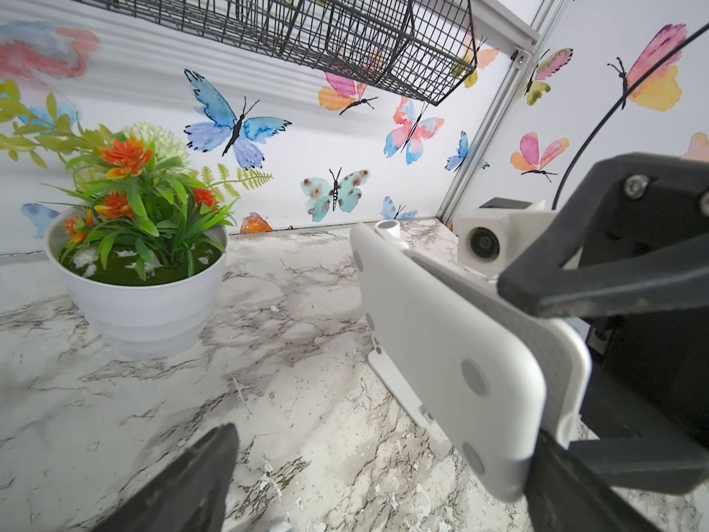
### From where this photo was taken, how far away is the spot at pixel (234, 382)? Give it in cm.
About 32.6 cm.

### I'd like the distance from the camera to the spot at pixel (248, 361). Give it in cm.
I'd estimate 34.8 cm.

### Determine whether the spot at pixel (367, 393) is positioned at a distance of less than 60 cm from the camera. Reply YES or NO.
YES.

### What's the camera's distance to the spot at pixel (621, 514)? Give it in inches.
Close to 2.3 in.

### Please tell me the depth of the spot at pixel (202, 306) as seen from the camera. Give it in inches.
About 11.7 in from the camera.

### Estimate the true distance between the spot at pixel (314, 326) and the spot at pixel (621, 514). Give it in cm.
I'd say 37.2 cm.

